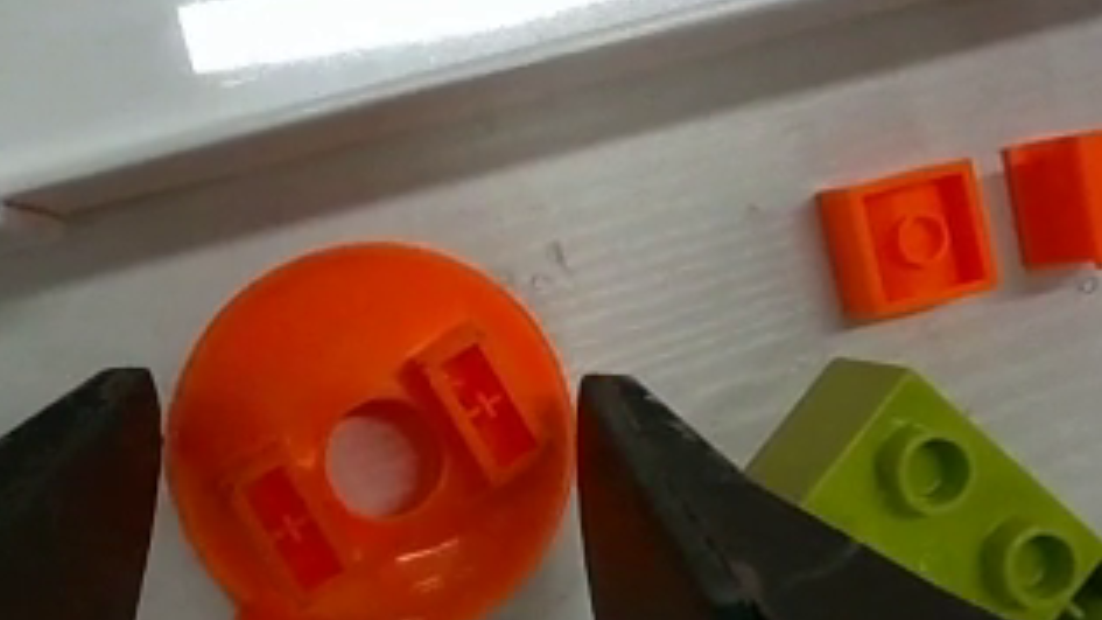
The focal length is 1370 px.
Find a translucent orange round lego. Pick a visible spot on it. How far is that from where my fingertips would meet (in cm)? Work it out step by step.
Where the fingertips would meet: at (383, 403), depth ≈ 14.9 cm
Translucent orange round lego: at (362, 499), depth ≈ 15.3 cm
Forward = object depth - fingertip depth = 15.3 - 14.9 = 0.4 cm
Right of the fingertips ≈ -0.3 cm
Down from the fingertips ≈ 1.1 cm
Total distance = √(forward² + right² + down²) = √(0.4² + (-0.3)² + 1.1²) = 1.2 cm
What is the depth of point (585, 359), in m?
0.164
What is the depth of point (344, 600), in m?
0.151
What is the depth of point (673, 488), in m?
0.109
